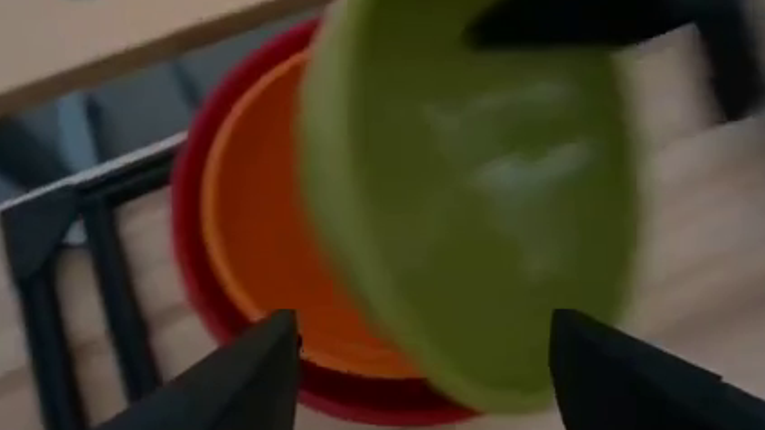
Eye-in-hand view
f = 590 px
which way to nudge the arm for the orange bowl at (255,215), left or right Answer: left
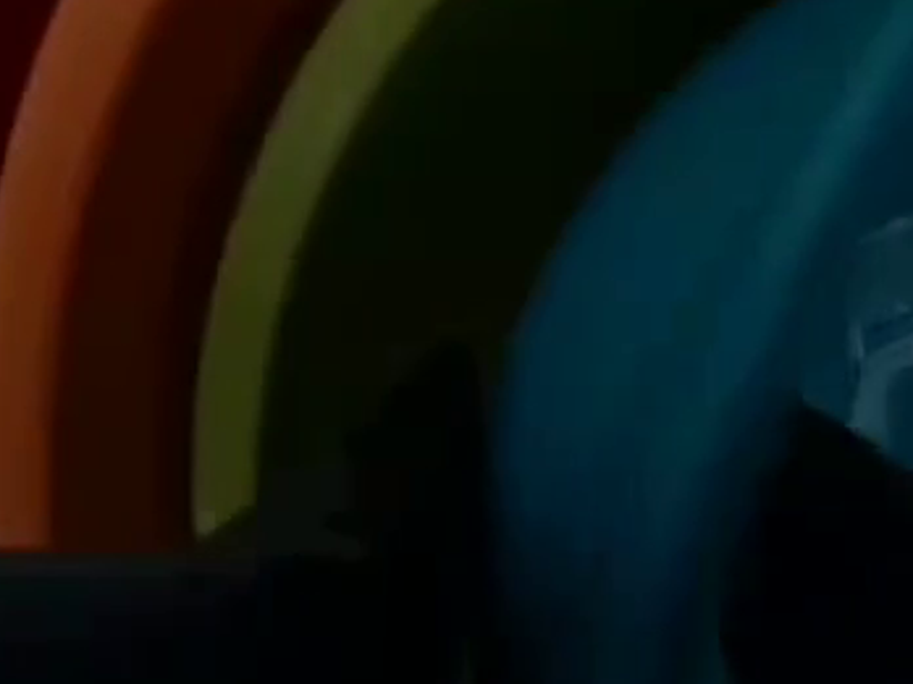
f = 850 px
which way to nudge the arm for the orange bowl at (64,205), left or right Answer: left
